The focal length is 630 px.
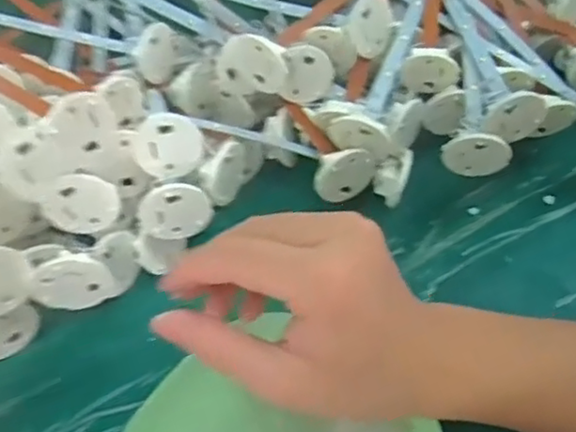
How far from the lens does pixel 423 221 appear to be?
1.338 ft

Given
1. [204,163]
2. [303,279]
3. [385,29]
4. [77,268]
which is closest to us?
[303,279]

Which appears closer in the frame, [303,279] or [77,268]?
[303,279]

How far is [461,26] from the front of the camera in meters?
0.42

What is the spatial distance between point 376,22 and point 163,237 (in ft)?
0.63

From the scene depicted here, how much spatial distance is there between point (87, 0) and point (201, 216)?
28.9 centimetres

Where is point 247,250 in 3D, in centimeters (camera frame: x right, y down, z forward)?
(-1.5, 1.4, 25.0)

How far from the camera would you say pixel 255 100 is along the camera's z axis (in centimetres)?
44.1

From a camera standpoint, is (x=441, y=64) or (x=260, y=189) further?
(x=260, y=189)

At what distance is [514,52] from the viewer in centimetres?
42.2

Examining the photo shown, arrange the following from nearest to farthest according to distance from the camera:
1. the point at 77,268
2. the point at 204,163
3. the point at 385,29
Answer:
the point at 77,268
the point at 204,163
the point at 385,29

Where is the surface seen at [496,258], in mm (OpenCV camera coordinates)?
(131, 27, 383)

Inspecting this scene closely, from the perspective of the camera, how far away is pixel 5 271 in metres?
0.33

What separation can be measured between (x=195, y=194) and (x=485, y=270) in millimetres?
181

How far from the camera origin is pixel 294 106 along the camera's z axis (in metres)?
0.42

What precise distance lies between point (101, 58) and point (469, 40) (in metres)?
0.27

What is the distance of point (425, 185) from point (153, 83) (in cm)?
19.5

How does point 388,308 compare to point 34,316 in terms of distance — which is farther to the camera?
point 34,316

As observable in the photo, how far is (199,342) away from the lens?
258 mm

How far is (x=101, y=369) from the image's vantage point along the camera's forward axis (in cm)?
40.2

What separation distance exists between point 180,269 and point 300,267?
50mm

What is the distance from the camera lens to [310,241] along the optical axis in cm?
25.2

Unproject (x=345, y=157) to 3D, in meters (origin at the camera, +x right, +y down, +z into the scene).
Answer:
(0.034, -0.034, 0.370)
